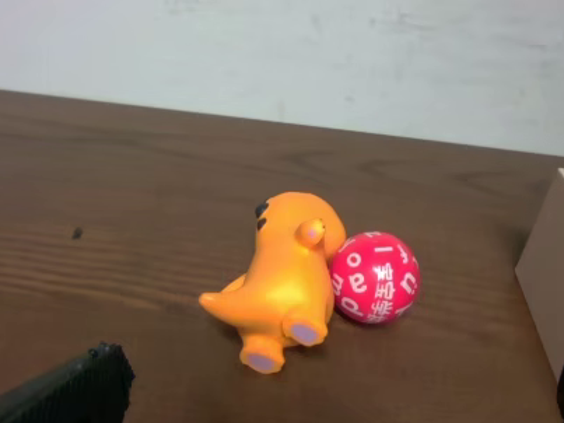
The distance from the camera to the point at (x=459, y=44) comes out to 52.6 cm.
Relative to the camera, the point at (x=46, y=300) sits at a depth of 33.2 cm.
The point at (x=108, y=125) is at a depth of 57.5 cm.
